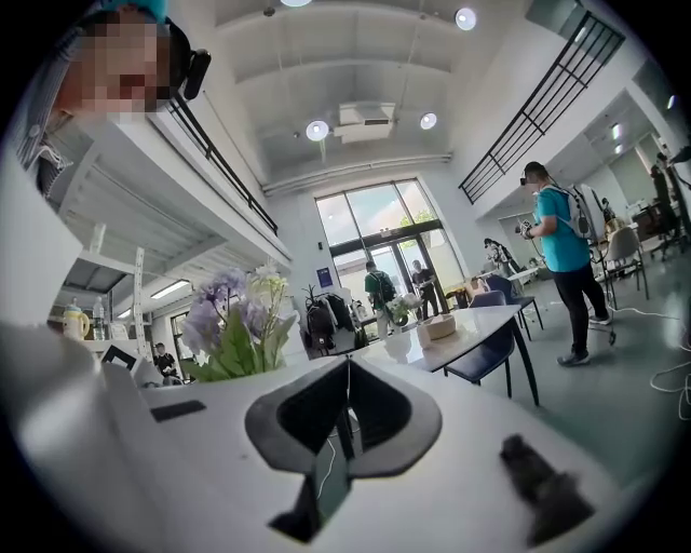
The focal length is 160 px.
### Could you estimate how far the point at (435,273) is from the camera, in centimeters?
I'd estimate 443.2 centimeters.

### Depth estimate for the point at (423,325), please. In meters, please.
The depth is 0.795 meters.

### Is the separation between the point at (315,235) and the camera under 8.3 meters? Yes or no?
Yes

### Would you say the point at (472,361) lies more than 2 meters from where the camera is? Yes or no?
No

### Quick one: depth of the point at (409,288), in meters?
It's about 4.356 meters away.

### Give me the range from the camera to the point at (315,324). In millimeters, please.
3096 millimeters or so.

